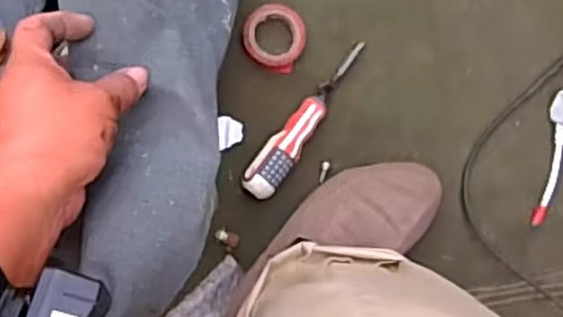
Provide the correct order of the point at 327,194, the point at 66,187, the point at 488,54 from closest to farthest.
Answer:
the point at 66,187, the point at 327,194, the point at 488,54

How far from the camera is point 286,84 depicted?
735 millimetres

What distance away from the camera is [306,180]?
0.716m

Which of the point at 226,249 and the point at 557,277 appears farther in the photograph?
the point at 557,277

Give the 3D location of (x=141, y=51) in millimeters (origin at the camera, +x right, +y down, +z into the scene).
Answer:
(-92, -70, 461)

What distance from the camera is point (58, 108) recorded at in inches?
15.06

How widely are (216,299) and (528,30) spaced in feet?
1.420

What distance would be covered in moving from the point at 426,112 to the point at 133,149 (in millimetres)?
383

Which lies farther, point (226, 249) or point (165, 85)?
point (226, 249)

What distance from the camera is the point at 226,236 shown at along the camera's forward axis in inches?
27.41

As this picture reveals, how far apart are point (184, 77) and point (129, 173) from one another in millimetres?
71

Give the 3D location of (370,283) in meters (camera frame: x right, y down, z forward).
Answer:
(0.053, 0.075, 0.442)

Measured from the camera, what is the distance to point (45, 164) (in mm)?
365

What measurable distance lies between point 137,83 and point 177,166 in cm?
6.0

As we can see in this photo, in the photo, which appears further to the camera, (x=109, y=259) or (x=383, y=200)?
(x=383, y=200)

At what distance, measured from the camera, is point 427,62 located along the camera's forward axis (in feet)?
2.461

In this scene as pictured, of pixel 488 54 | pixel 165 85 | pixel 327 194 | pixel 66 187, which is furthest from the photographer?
pixel 488 54

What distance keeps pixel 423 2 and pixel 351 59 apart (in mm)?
102

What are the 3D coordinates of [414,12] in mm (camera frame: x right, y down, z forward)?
(140, -154, 756)

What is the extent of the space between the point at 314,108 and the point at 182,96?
27.2 cm

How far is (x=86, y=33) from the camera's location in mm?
458

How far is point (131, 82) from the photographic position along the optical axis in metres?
0.443

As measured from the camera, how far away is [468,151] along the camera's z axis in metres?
0.745
